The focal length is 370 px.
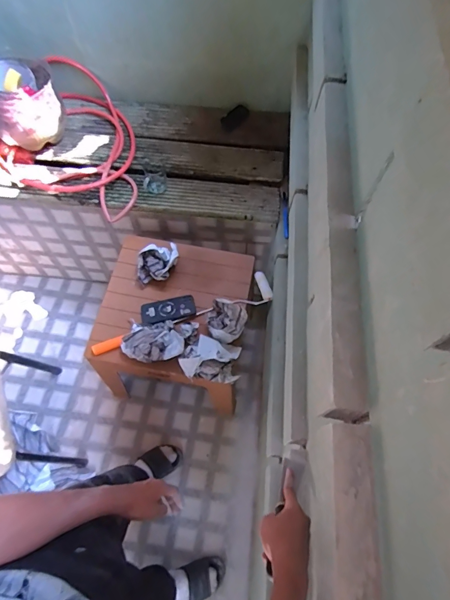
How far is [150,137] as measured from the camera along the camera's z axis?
1465mm

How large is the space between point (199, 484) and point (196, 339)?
2.107 feet

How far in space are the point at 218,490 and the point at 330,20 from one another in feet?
4.74

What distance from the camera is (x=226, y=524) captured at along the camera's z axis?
1.32 m

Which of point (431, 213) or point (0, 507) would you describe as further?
point (0, 507)

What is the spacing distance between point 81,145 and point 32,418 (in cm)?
105.7

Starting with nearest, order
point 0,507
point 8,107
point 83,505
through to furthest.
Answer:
point 0,507 < point 83,505 < point 8,107

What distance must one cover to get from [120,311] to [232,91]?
93.7cm

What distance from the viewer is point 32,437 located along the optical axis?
4.681 feet

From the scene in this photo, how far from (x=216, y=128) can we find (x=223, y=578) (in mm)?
1627

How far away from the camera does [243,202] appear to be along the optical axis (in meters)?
1.32

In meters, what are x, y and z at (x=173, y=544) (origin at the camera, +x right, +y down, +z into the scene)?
(-0.185, 0.888, 1.307)

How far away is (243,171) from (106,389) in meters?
1.02

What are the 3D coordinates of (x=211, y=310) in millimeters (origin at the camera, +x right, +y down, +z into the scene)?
(-42, 35, 1192)

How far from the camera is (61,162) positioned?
1410 mm

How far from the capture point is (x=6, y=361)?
49.07 inches

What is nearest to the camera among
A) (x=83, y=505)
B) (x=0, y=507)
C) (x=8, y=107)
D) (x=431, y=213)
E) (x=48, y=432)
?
(x=431, y=213)

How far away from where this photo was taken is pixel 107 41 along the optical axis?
1.40 m

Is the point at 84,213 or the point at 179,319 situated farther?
the point at 84,213

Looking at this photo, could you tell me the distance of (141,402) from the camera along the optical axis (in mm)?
1530

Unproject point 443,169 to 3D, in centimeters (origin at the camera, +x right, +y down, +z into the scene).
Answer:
(14.7, -8.7, 25.0)

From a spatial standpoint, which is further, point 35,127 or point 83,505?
point 35,127

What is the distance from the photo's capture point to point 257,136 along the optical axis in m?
1.42
